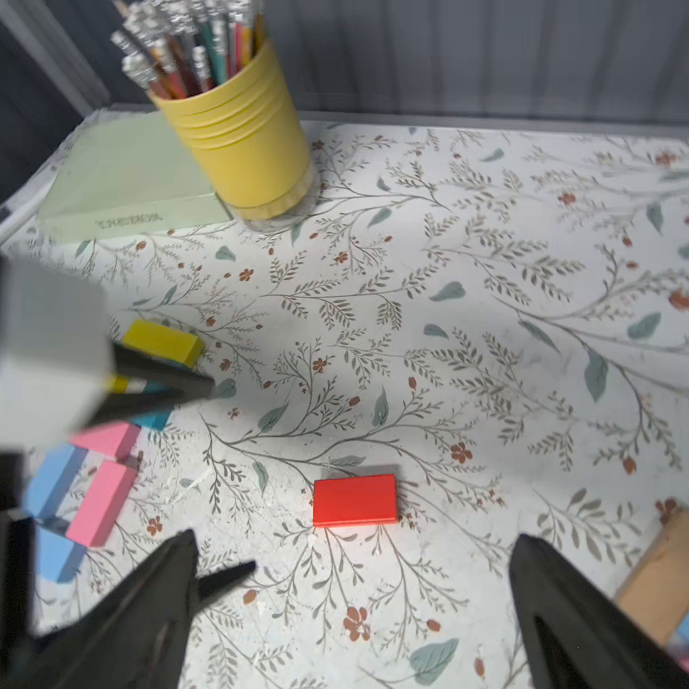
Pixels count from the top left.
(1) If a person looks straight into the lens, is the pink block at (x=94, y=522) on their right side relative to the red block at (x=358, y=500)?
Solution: Yes
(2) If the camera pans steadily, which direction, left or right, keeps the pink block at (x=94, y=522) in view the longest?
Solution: Left
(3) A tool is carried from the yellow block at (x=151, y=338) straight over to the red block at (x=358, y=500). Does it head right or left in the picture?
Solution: Right
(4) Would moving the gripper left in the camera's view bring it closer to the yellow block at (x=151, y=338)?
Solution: Yes
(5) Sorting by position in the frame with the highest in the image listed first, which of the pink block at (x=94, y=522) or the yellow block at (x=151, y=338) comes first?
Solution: The yellow block
